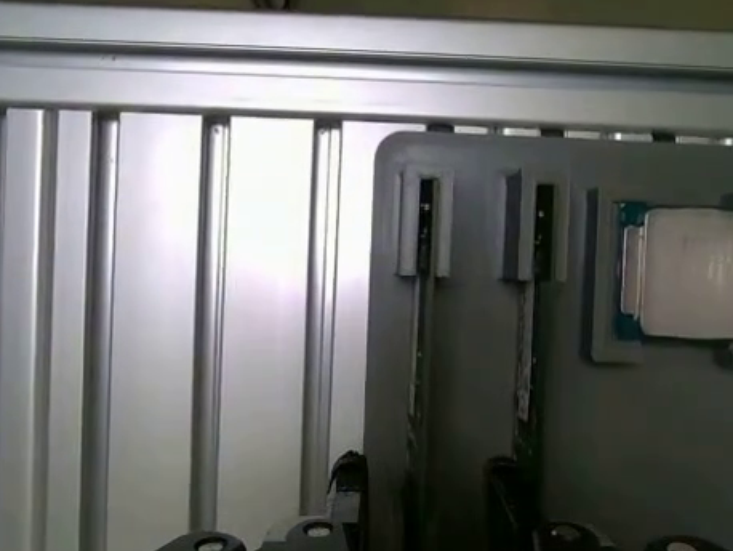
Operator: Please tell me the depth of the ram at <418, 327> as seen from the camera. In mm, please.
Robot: about 203 millimeters
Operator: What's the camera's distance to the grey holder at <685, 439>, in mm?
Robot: about 215 millimeters
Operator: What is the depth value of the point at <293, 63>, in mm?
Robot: about 224 millimeters
